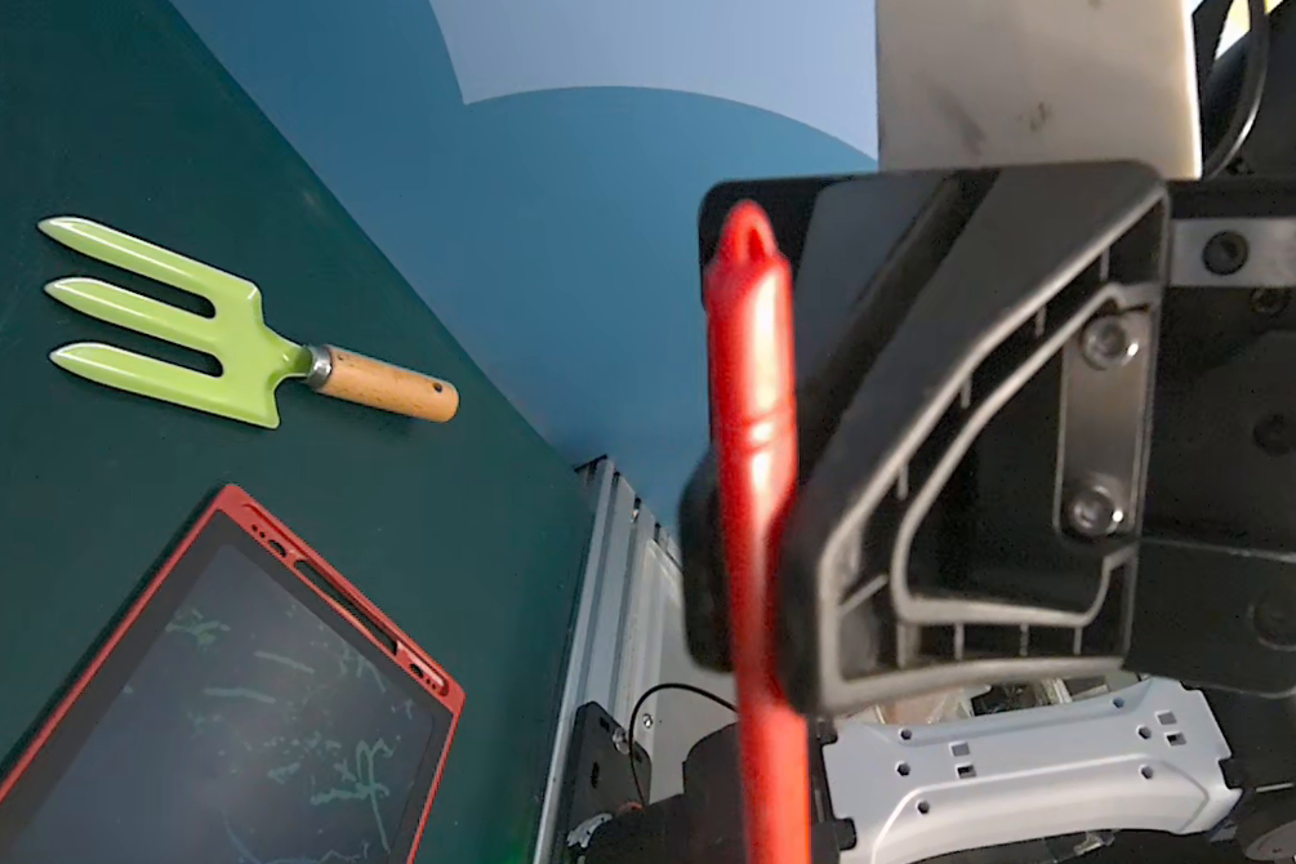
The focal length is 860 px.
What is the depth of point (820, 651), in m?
0.07
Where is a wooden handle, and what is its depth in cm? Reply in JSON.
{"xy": [359, 379], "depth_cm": 42.3}
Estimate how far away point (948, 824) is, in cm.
36.8
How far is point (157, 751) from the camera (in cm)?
28.8
